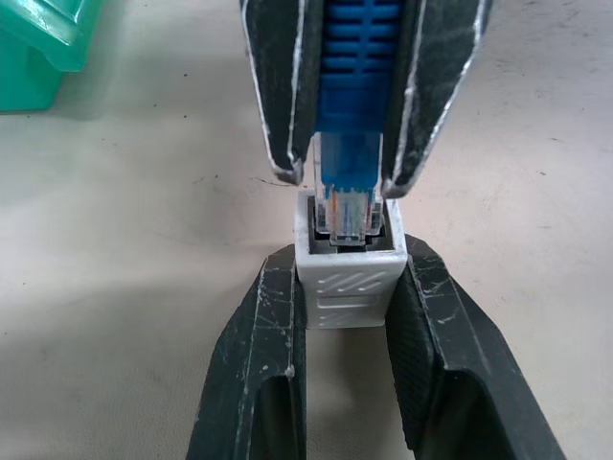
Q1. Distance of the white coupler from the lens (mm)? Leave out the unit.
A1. 76

